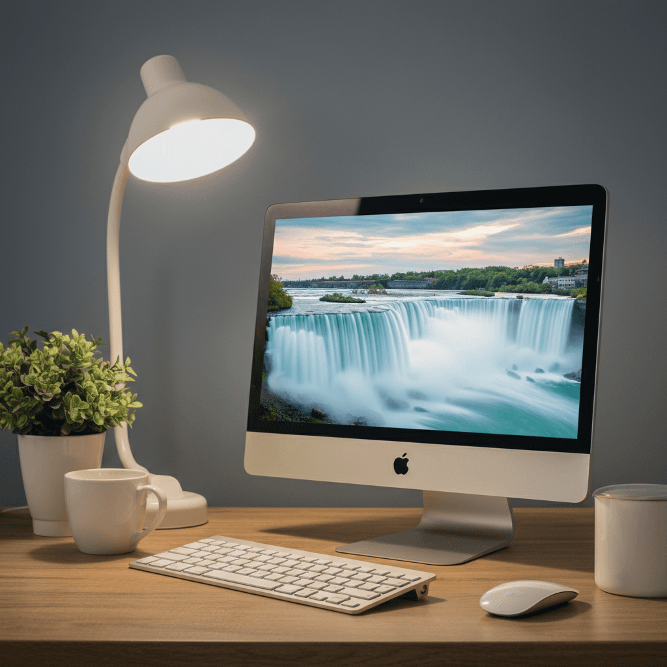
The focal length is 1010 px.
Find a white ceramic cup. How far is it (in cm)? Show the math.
Location: (110, 509)
Edge pixels: (67, 509), (166, 509)
Apparent span = 166 - 67 = 99 px
Actual span: about 11.9 cm
Distance from the camera = focal length * actual span / apparent span = 1010 * 11.9 / 99 = 121.4 cm
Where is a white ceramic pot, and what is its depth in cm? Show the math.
Location: (52, 475)
Edge pixels: (34, 533), (68, 436)
Apparent span = sqrt((68 - 34)^2 + (533 - 436)^2) = 103 px
Actual span: about 13.6 cm
Distance from the camera = focal length * actual span / apparent span = 1010 * 13.6 / 103 = 133.4 cm
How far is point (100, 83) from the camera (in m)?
1.625
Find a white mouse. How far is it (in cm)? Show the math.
Location: (525, 596)
Edge pixels: (479, 602), (578, 591)
Apparent span = sqrt((578 - 479)^2 + (602 - 591)^2) = 100 px
Actual span: about 10.0 cm
Distance from the camera = focal length * actual span / apparent span = 1010 * 10.0 / 100 = 101.0 cm
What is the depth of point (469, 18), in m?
1.580
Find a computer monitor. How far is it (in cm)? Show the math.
Location: (432, 355)
Edge pixels: (250, 473), (602, 238)
Apparent span = sqrt((602 - 250)^2 + (473 - 238)^2) = 423 px
Actual span: about 54.1 cm
Distance from the camera = focal length * actual span / apparent span = 1010 * 54.1 / 423 = 129.2 cm
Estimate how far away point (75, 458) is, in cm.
135.0
